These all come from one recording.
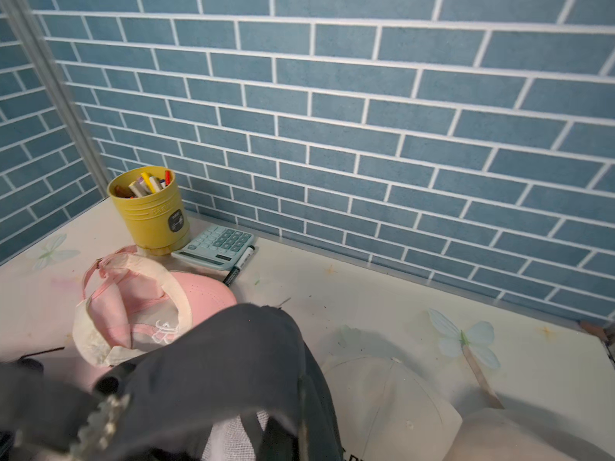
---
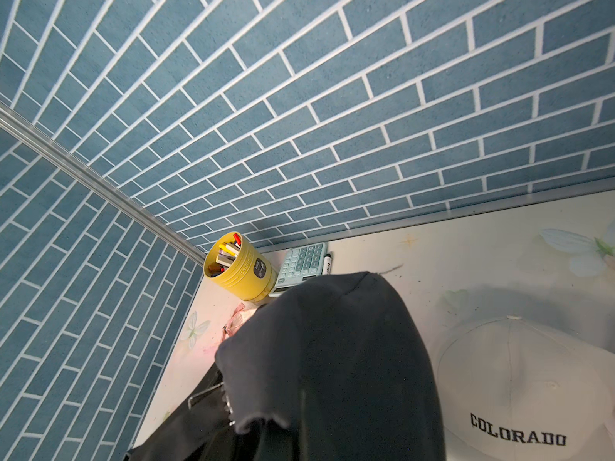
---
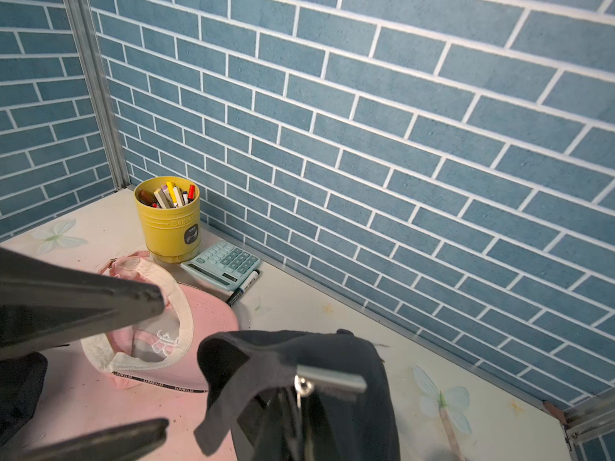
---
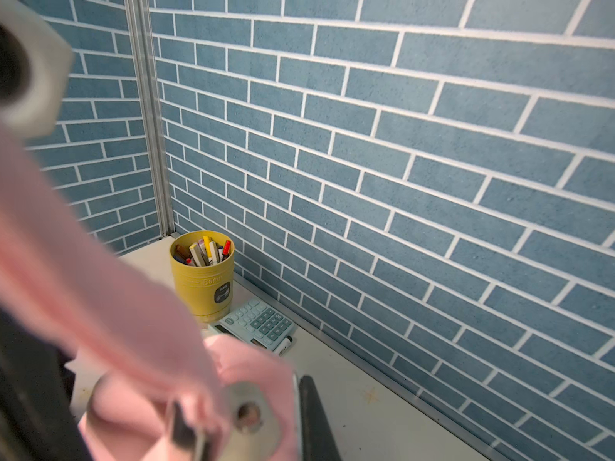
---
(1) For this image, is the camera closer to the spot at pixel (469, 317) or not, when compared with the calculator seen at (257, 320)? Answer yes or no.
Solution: yes
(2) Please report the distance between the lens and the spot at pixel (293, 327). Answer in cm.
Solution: 55.3 cm
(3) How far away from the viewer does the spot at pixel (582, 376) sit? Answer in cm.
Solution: 35.5 cm
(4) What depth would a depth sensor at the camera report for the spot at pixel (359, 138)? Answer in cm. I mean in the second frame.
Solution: 46.9 cm
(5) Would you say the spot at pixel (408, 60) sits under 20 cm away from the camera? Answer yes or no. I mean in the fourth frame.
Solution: no
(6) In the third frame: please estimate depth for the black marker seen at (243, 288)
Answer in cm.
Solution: 54.3 cm
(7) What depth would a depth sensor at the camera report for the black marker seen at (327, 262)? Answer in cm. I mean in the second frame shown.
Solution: 59.7 cm
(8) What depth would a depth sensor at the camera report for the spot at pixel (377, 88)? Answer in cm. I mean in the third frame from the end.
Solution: 40.1 cm
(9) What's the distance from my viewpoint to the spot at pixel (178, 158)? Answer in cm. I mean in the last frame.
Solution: 66.6 cm
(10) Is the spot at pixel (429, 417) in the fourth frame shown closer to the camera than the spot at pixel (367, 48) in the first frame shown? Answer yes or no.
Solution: no
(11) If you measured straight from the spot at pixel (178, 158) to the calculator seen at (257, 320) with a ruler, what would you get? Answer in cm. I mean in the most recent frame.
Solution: 44.5 cm
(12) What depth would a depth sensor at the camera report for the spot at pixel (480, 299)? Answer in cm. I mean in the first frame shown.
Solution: 53.5 cm
